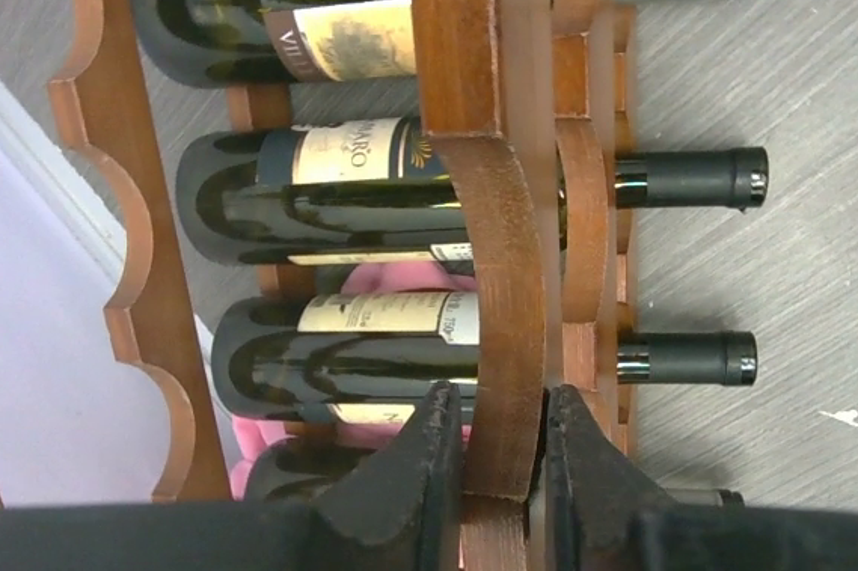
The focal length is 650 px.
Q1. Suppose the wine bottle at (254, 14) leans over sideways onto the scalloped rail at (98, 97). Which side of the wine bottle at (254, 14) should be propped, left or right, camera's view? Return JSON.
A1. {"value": "left"}

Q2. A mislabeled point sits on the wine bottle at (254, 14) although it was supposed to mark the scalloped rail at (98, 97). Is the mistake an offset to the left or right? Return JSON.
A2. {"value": "right"}

